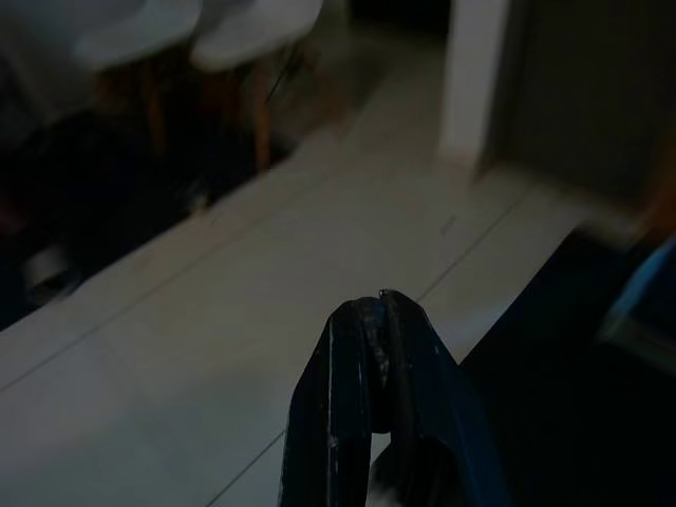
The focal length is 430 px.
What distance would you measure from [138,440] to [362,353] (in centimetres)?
99.9

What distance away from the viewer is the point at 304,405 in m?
0.07

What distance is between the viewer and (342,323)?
8.6cm

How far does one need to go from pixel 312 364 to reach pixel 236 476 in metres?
0.89

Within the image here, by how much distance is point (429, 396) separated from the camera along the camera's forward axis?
0.226 feet

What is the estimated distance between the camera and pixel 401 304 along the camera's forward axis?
92mm

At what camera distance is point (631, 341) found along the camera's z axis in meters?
0.90

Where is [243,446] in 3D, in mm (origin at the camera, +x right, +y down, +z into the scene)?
(-191, 405, 869)

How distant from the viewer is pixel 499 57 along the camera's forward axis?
111.4 centimetres

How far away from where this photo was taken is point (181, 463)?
862 mm

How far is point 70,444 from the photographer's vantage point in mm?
908

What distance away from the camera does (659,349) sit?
88.6 cm

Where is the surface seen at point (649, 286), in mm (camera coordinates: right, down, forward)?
(709, 92, 974)

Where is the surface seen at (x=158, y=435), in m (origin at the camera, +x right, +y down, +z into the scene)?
(-0.375, 0.397, 0.899)
